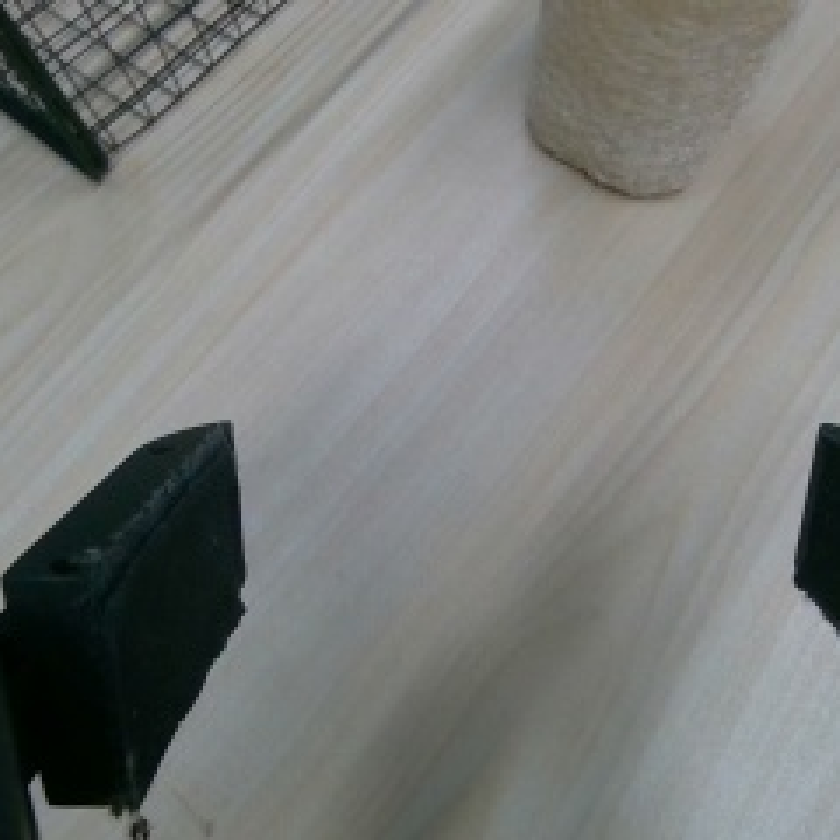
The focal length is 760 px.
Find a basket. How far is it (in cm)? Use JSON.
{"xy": [71, 57], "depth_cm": 24.2}
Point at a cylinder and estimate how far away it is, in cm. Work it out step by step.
Position in the image: (649, 85)
Edges: (530, 99), (747, 99)
Apparent size = 747 - 530 = 217 px
Real size: about 5.5 cm
Depth = focal length * real size / apparent size = 760 * 5.5 / 217 = 19.3 cm
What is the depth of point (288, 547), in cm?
18.4
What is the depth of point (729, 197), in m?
0.207
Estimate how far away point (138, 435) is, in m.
0.197
